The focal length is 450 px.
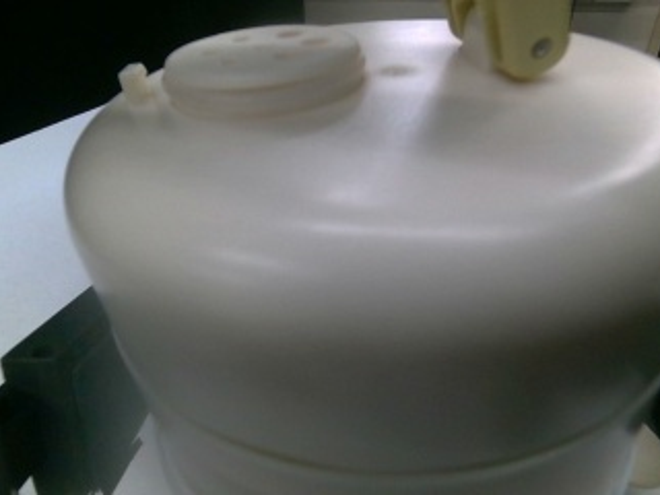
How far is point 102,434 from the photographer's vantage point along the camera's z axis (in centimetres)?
6.6

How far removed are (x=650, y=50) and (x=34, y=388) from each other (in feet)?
4.670

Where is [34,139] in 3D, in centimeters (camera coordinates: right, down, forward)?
(-25.3, -9.3, 38.3)

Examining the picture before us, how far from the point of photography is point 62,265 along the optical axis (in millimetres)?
227

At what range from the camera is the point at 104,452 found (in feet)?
0.218

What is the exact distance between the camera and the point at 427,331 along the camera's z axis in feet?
0.137

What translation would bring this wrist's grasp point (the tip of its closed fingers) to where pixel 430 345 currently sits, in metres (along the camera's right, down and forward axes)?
(-0.001, 0.003, -0.071)

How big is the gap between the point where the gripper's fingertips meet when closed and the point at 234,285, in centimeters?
7.0

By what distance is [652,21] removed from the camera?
1.062 metres

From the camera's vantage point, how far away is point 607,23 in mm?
1103

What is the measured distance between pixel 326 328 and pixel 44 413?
4.4 centimetres

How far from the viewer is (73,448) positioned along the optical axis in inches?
2.40

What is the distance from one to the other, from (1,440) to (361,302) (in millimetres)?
49

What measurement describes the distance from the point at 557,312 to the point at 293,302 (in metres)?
0.026

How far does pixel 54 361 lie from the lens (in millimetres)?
58

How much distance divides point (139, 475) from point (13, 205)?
228mm

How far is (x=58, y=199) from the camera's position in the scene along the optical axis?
0.287 metres

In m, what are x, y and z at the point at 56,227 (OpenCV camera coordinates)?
(-0.157, -0.011, 0.258)

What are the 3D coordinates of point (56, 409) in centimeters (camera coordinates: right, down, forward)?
(-3.6, 2.2, 6.0)
